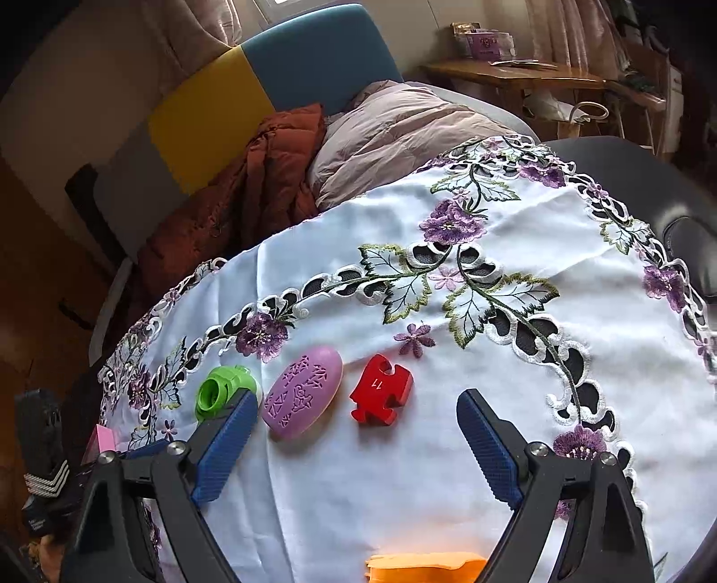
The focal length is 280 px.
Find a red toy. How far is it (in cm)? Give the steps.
Position in the image: (379, 391)
Edges: (358, 382), (402, 405)
Apparent span = sqrt((402 - 358)**2 + (405 - 382)**2) = 50 px
Physical span ~ 3.3 cm
Depth = focal length * physical span / apparent span = 280 * 3.3 / 50 = 18.5 cm
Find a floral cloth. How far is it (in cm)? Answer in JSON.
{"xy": [546, 298], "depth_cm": 17.4}
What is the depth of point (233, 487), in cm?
17.6
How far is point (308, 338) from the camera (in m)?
0.232
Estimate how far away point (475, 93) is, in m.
0.573
